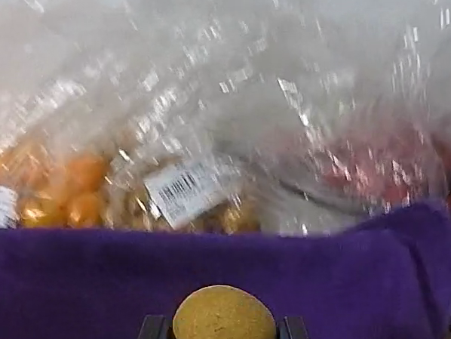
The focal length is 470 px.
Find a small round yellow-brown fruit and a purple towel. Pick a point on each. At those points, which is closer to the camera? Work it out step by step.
Small round yellow-brown fruit: at (224, 334), depth ≈ 11.2 cm
Purple towel: at (34, 302), depth ≈ 28.0 cm
Comparison: 11.2 < 28.0
Answer: small round yellow-brown fruit
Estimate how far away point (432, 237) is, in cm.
22.4
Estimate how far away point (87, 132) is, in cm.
34.3
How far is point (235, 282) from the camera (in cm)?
25.9
